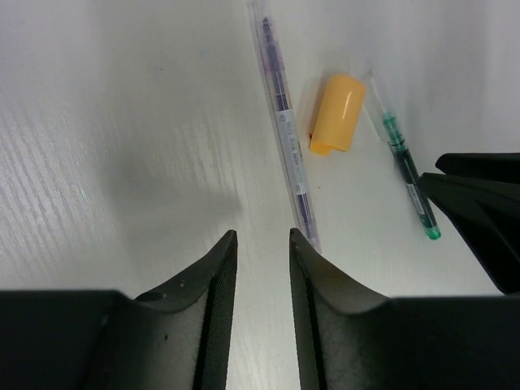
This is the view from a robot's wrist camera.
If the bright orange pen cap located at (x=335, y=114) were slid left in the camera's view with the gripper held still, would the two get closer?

yes

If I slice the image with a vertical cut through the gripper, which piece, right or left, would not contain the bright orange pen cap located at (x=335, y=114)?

left

